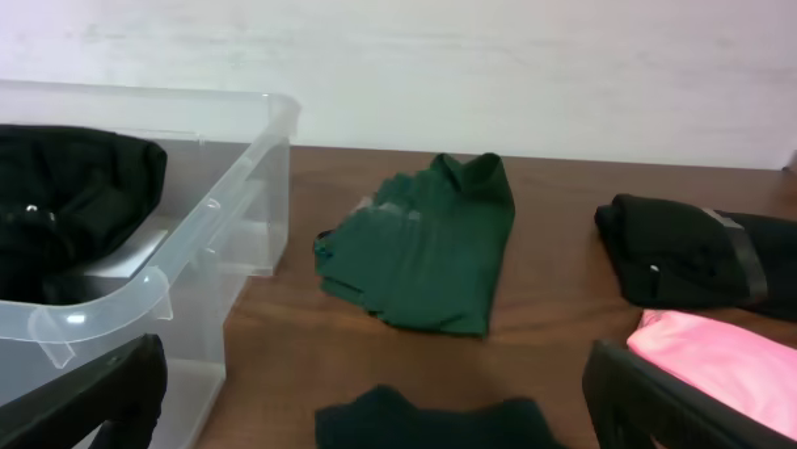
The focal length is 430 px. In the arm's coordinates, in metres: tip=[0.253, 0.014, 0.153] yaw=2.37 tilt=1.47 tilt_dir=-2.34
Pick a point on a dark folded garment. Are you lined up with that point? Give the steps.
Dark folded garment: pixel (443, 426)
Going straight down, the gripper lands: below the image
Error right in the image: about 0.039 m
Error up in the image: about 0.091 m
Image right, in the arm's axes = (cos(yaw), sin(yaw)) = (cos(2.37), sin(2.37)) = (-0.717, 0.697)
Image up, in the arm's axes = (-sin(yaw), cos(yaw)) = (-0.697, -0.717)
Move = error right * image right + error up * image up = 0.039 * (-0.717, 0.697) + 0.091 * (-0.697, -0.717) = (-0.091, -0.038) m
Goal = tip + move = (0.253, 0.014) + (-0.091, -0.038) = (0.162, -0.024) m
Length of the move = sqrt((-0.091)^2 + (-0.038)^2) = 0.099 m
Lined up (within 0.02 m)? 0.099 >= 0.02, so no
